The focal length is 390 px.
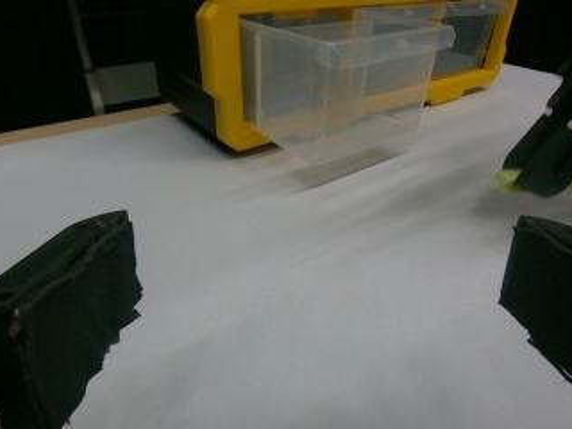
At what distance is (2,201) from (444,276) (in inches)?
11.46

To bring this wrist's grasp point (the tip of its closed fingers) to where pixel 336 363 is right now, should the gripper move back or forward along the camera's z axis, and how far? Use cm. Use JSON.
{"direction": "forward", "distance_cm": 5.0}

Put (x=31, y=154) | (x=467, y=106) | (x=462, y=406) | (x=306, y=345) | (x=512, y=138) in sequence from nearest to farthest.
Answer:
(x=462, y=406) → (x=306, y=345) → (x=31, y=154) → (x=512, y=138) → (x=467, y=106)

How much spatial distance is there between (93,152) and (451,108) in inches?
14.76

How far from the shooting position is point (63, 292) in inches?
2.55

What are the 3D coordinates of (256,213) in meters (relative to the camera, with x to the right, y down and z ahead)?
(-0.019, -0.001, 0.257)

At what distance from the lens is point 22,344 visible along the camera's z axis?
5.7cm

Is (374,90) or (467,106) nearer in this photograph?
(374,90)

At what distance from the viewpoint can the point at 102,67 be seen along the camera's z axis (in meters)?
1.470

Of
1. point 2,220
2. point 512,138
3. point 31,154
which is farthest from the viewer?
point 512,138

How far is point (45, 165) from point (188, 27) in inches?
6.27

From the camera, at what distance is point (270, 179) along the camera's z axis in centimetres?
29.6

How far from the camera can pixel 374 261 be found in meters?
0.219

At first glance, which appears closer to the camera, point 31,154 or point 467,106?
point 31,154

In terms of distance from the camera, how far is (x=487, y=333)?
7.02 inches

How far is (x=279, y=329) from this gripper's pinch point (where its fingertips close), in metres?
0.080

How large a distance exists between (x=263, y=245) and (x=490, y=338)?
0.409 feet

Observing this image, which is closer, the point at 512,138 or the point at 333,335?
the point at 333,335

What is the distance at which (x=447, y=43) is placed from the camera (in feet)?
0.892

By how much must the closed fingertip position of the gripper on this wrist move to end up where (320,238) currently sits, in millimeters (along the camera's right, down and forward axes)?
(13, 7, 122)

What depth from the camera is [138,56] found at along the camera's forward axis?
1522 mm

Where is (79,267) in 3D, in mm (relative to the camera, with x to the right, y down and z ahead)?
(-37, 9, 69)

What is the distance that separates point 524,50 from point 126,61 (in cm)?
134.9

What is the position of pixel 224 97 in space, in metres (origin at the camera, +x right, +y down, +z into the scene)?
(-0.046, -0.087, 0.290)

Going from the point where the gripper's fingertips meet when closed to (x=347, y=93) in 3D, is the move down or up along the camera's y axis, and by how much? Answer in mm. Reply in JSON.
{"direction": "up", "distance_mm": 85}

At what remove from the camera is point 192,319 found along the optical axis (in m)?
0.183
